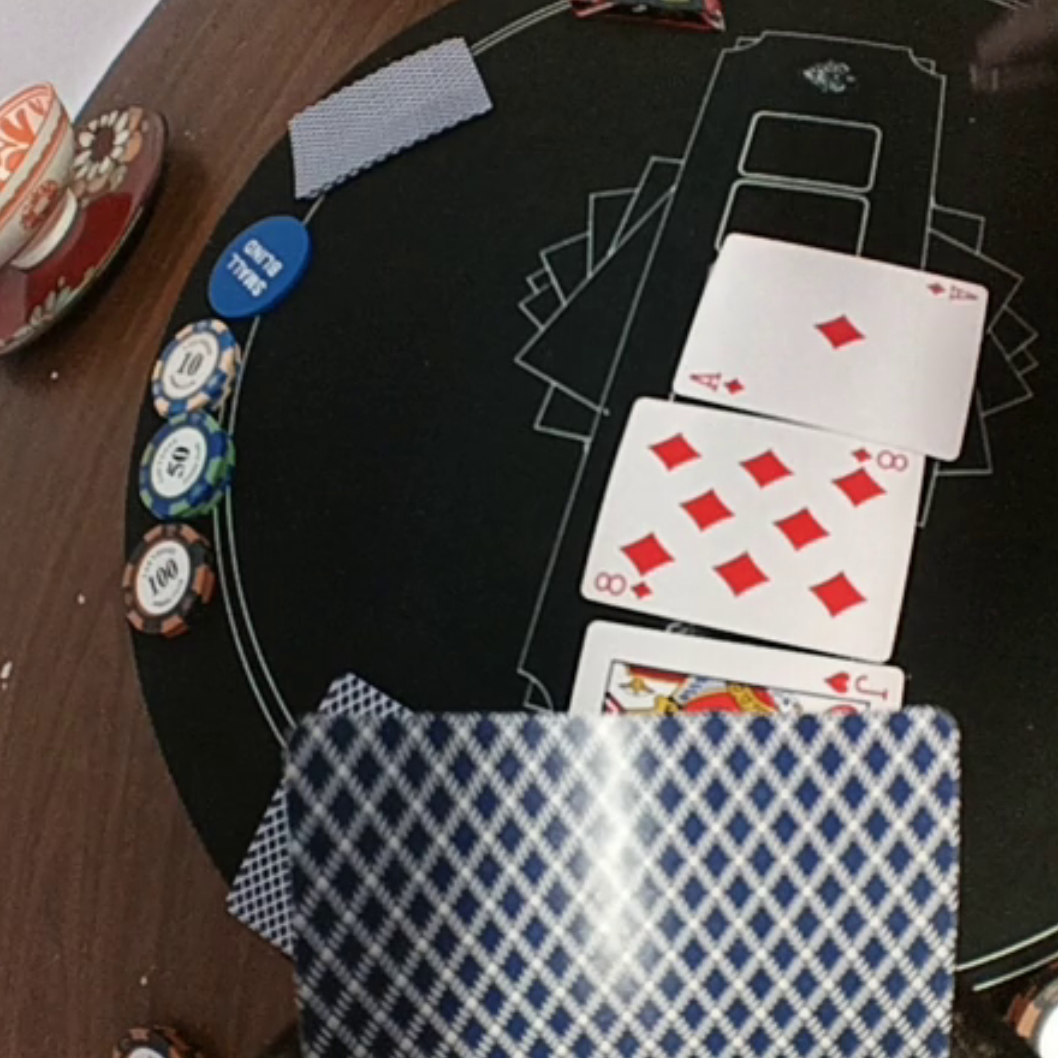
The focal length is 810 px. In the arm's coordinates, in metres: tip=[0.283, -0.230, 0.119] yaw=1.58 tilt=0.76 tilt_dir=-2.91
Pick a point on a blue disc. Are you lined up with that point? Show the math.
Blue disc: at (260, 268)
Going straight down, the gripper lands at: (651, 982)
Offset right in the picture ≈ -0.175 m
Offset up in the picture ≈ 0.217 m
Picture right, in the arm's axes = (cos(yaw), sin(yaw)) = (cos(1.58), sin(1.58)) = (-0.009, 1.000)
Picture up, in the arm's axes = (-sin(yaw), cos(yaw)) = (-1.000, -0.009)
Move = offset right × picture right + offset up × picture up = -0.175 × (-0.009, 1.000) + 0.217 × (-1.000, -0.009) = (-0.215, -0.177) m
Target = tip + move = (0.283, -0.230) + (-0.215, -0.177) = (0.068, -0.407) m
Length of the move = √((-0.215)² + (-0.177)²) = 0.278 m
Lined up (within 0.02 m)? 0.278 ≥ 0.02, so no
